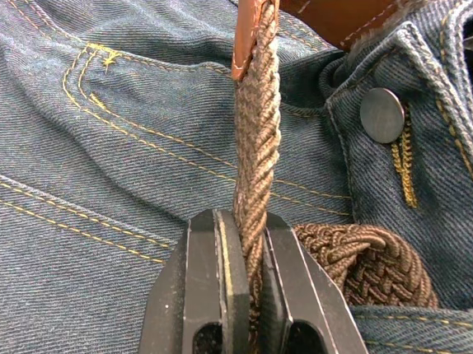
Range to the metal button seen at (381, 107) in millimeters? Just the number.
94

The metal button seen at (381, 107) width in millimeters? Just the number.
13

